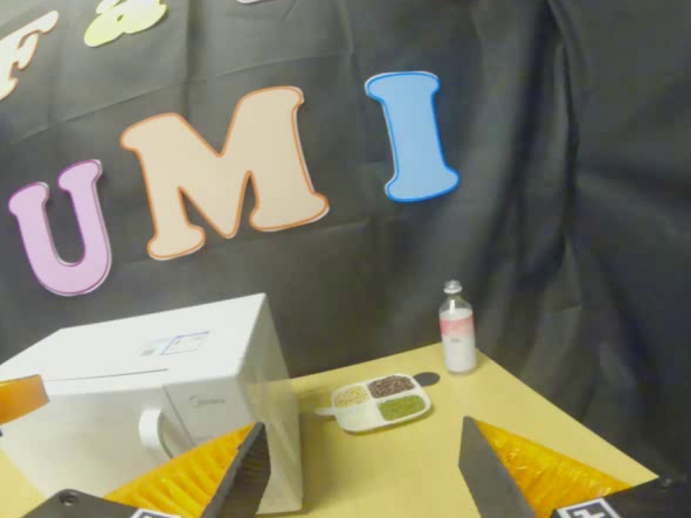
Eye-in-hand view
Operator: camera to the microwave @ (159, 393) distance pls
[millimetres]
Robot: 296 mm
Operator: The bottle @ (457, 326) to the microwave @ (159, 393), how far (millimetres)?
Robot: 487 mm
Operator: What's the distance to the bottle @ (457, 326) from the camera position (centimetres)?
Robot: 61.6 cm
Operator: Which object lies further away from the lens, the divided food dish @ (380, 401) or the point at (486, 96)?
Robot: The point at (486, 96)
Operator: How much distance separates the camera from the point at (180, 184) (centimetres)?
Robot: 65.3 cm
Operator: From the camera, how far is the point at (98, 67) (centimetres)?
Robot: 58.0 cm
